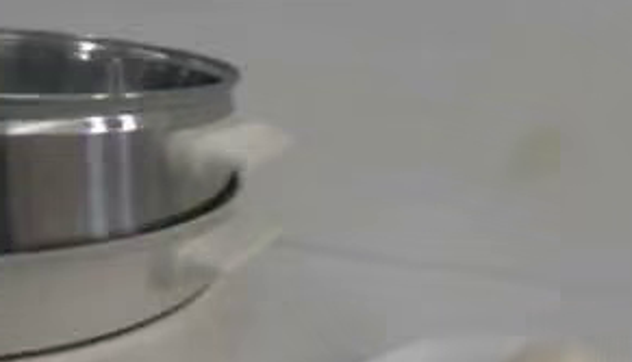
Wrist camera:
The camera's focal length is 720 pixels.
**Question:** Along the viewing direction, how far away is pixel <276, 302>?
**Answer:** About 65.1 centimeters.

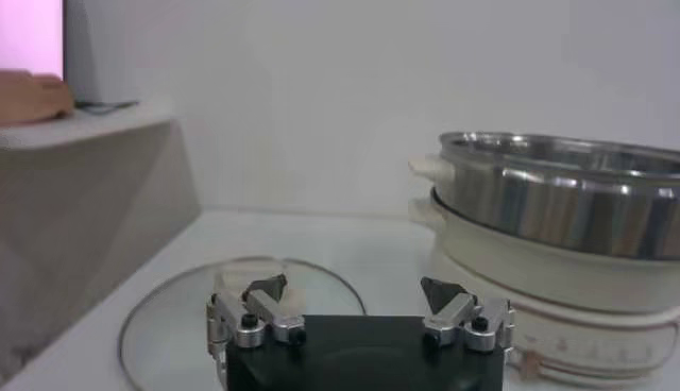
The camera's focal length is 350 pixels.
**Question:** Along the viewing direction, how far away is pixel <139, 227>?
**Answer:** About 79.9 centimeters.

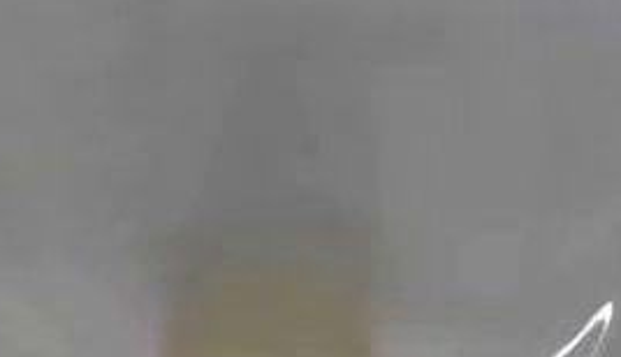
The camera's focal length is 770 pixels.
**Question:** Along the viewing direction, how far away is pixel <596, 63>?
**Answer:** About 32.4 centimeters.

